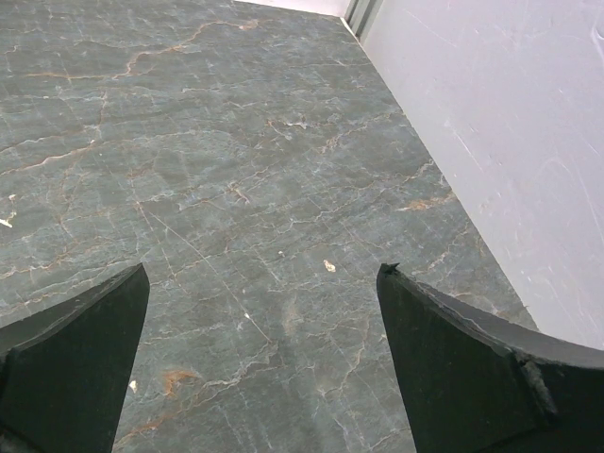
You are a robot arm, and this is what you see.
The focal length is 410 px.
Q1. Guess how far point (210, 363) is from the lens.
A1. About 0.216 meters

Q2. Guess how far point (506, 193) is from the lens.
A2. About 0.366 meters

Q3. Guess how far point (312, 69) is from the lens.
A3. About 0.438 meters

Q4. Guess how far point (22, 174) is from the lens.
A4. About 0.249 meters

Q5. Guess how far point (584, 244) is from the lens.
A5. About 0.312 meters

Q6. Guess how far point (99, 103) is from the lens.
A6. About 0.309 meters

